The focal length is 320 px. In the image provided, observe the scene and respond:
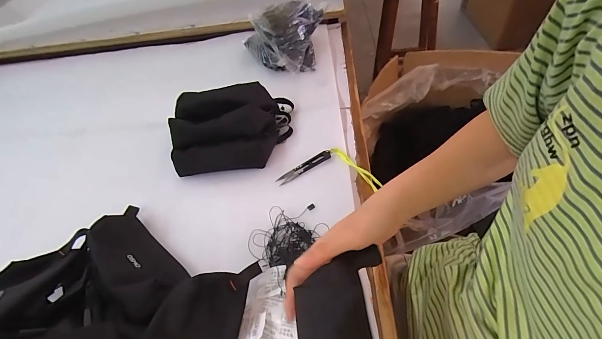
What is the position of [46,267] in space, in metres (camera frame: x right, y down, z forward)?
(-0.326, 0.125, 0.414)

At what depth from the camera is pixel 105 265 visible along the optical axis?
39.8 centimetres

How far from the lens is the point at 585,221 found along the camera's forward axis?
208 mm

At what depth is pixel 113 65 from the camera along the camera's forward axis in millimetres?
845

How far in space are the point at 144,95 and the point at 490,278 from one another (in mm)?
855

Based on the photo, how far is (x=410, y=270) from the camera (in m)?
0.469

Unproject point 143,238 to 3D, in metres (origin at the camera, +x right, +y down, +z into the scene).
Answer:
(-0.233, 0.102, 0.480)

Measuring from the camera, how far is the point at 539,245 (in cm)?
24.5

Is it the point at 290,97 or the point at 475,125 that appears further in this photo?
the point at 290,97

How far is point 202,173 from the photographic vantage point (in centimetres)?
55.7

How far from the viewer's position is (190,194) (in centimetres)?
53.3

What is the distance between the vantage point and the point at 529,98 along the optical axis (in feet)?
0.950

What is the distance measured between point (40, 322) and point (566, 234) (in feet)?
1.587

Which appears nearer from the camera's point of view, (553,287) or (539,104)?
(553,287)

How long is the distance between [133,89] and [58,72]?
19.4 cm

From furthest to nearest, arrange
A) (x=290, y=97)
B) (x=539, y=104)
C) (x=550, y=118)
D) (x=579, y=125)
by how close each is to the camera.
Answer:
1. (x=290, y=97)
2. (x=539, y=104)
3. (x=550, y=118)
4. (x=579, y=125)

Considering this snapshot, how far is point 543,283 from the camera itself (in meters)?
0.246

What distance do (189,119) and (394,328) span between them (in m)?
0.453

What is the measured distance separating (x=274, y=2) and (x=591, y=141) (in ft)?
2.874

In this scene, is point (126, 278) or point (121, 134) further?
point (121, 134)

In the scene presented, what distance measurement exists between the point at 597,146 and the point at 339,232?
194 millimetres

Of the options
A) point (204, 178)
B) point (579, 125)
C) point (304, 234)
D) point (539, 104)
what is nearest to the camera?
point (579, 125)

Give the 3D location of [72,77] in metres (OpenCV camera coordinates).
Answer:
(-0.586, -0.234, 0.831)
